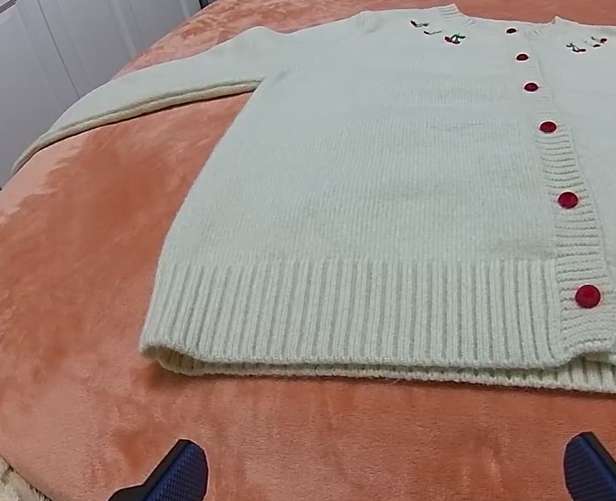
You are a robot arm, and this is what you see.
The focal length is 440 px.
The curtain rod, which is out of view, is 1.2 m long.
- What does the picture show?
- A pale knit cardigan with red buttons and cherry embroidery lies spread out on a plush orange surface, with two dark blue gripper tips at the bottom edge.
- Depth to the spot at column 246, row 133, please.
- About 343 mm.
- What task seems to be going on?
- Probably folding or handling a garment
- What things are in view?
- A pale cardigan with red buttons, an orange plush cover, white panels in the background and two dark blue gripper tips are in view.
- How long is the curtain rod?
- The curtain rod is 1.2 m long.
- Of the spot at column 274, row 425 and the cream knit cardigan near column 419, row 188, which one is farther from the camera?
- The cream knit cardigan near column 419, row 188.
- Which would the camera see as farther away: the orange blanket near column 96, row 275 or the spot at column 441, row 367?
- The orange blanket near column 96, row 275.
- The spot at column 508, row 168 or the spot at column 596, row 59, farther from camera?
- The spot at column 596, row 59.
